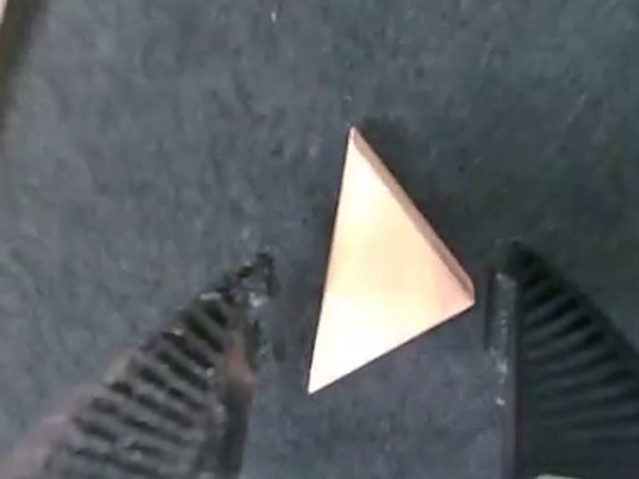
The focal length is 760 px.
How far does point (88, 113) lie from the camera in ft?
0.41

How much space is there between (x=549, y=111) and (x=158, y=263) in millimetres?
72

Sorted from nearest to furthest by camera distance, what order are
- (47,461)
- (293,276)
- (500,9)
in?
(47,461) → (500,9) → (293,276)

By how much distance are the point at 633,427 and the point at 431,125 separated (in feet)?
0.18

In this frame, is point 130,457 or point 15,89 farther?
point 15,89

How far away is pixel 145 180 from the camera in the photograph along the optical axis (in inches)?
5.13

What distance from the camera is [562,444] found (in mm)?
89

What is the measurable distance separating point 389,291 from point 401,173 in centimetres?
2.2

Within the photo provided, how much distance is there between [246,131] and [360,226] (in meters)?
0.03

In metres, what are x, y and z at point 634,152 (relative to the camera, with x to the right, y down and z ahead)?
(0.052, -0.014, 0.124)

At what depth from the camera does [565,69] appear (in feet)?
0.39

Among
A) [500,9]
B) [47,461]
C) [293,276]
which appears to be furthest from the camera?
[293,276]

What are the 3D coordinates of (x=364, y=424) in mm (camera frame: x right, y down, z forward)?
(9, 36, 154)

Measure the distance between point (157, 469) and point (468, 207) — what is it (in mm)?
68

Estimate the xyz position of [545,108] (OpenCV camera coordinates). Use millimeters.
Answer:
(36, -21, 121)

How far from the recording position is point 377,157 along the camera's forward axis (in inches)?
4.97

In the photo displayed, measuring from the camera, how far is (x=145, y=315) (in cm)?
14.4

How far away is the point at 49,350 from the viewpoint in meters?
0.15

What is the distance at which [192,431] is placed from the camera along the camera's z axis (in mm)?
94

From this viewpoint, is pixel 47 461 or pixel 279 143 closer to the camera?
pixel 47 461

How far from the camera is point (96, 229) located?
0.444 ft

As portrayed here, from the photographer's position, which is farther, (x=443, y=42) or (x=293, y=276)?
(x=293, y=276)

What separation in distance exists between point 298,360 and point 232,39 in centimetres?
6.2
